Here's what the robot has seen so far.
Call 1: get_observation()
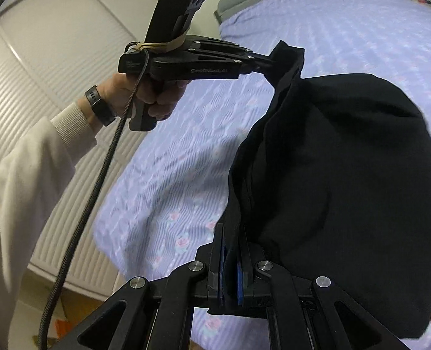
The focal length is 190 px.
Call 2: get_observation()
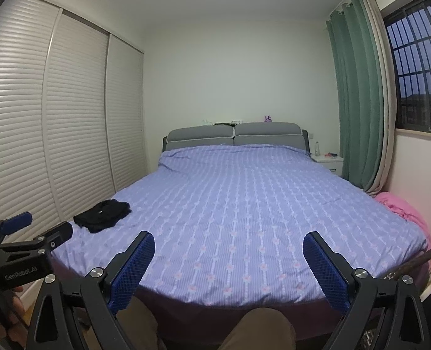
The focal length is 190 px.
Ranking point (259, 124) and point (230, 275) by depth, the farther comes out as point (259, 124).
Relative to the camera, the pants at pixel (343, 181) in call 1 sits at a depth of 15.3 cm.
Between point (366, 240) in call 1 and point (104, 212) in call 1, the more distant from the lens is point (104, 212) in call 1.
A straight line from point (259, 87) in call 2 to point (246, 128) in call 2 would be 63.1 cm long.
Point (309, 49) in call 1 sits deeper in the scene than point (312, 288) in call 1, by 31.8 cm.
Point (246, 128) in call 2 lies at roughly 238.0 cm from the camera.
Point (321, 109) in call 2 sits 227.0 cm from the camera.
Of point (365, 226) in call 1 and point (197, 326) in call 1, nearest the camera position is point (365, 226) in call 1.
